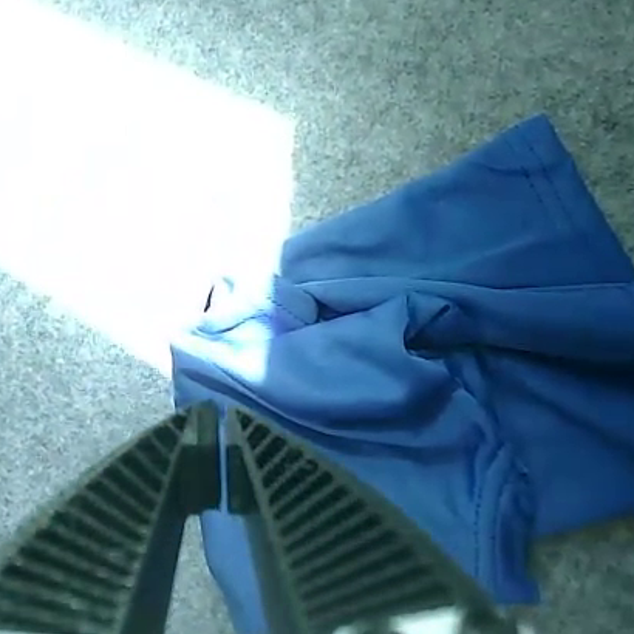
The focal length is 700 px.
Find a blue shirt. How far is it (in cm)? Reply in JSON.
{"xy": [490, 354], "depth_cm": 28.0}
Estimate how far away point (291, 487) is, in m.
0.107
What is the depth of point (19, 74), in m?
0.357
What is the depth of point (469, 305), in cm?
27.0
